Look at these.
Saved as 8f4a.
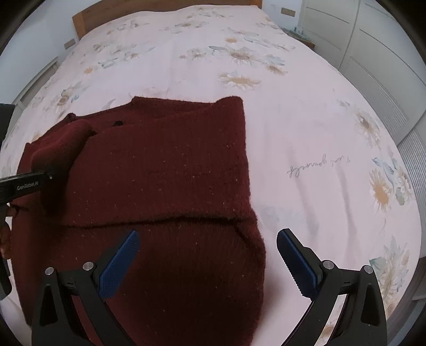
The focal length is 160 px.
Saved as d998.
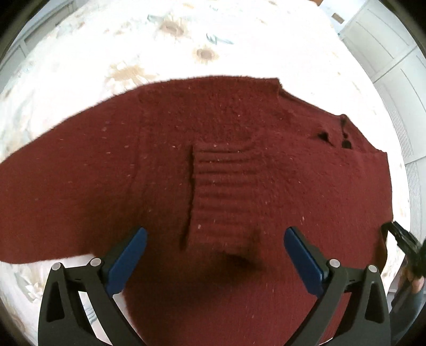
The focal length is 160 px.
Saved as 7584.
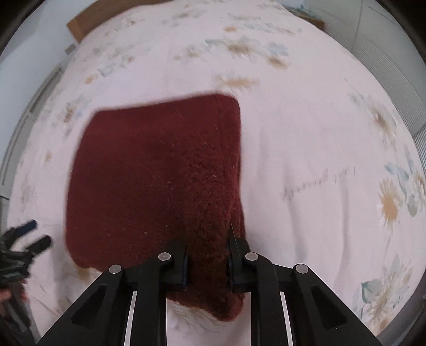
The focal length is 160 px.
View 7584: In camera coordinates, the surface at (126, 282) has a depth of 0.06 m.
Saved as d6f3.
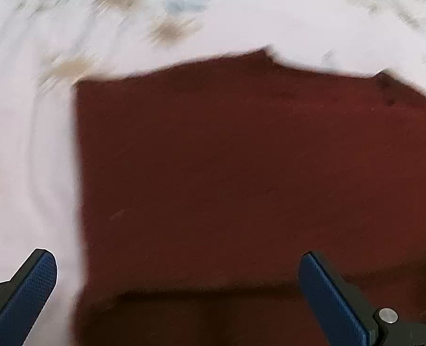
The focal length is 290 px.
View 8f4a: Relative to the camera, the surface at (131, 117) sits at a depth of 0.23 m.
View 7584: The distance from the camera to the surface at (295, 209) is 0.18 m.
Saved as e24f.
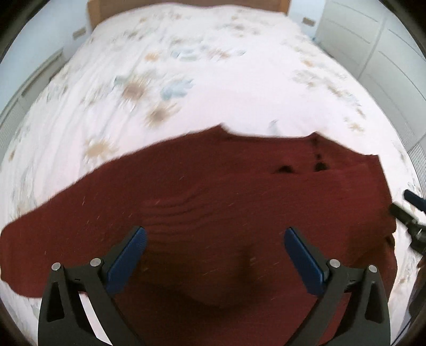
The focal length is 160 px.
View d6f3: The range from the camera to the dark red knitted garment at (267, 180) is 0.22 m.
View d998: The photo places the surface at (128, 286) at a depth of 0.11 m.
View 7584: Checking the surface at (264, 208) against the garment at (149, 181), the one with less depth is the garment at (149, 181).
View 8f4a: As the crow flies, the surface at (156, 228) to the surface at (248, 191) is 0.10 m.
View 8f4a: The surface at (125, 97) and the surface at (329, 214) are 0.40 m apart.
